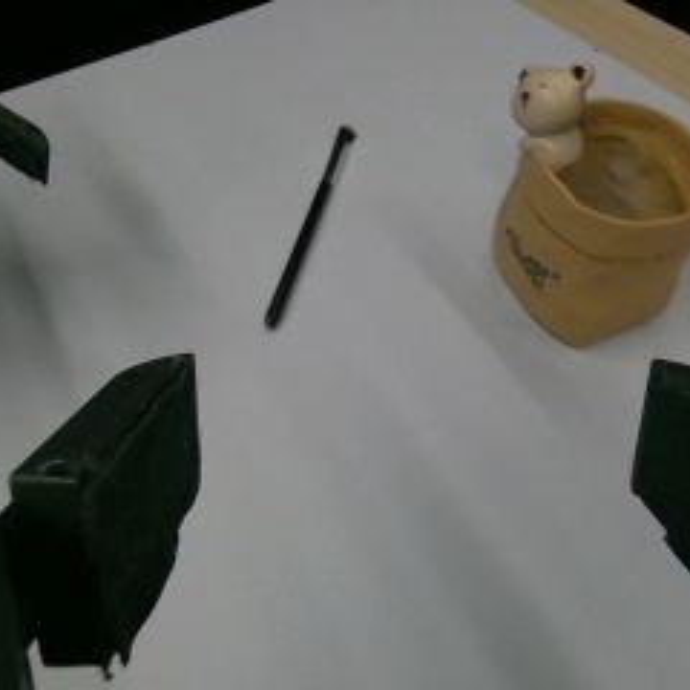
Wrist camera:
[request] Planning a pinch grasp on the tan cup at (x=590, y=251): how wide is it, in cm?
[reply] 7.4 centimeters.
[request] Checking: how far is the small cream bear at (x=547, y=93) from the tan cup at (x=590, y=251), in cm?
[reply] 6.0 centimeters.
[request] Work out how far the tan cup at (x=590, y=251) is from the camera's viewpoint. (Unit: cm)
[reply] 23.5 centimeters.
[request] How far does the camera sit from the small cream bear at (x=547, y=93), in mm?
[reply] 228 millimeters.
